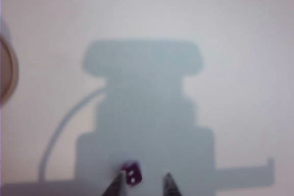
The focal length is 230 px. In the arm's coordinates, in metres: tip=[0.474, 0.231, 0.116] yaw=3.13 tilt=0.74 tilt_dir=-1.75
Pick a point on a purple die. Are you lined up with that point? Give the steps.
Purple die: at (132, 175)
Where the gripper would land, going straight down: (139, 152)
Gap right in the picture ≈ -0.004 m
Gap up in the picture ≈ -0.013 m
Picture right, in the arm's axes = (cos(yaw), sin(yaw)) = (cos(3.13), sin(3.13)) = (-1.000, 0.012)
Picture up, in the arm's axes = (-sin(yaw), cos(yaw)) = (-0.012, -1.000)
Move = gap right × picture right + gap up × picture up = -0.004 × (-1.000, 0.012) + (-0.013) × (-0.012, -1.000) = (0.004, 0.013) m
New position = tip + move = (0.474, 0.231) + (0.004, 0.013) = (0.478, 0.244) m
Distance to move = √(0.004² + 0.013²) = 0.014 m
Lined up (within 0.02 m)? 0.014 < 0.02, so yes
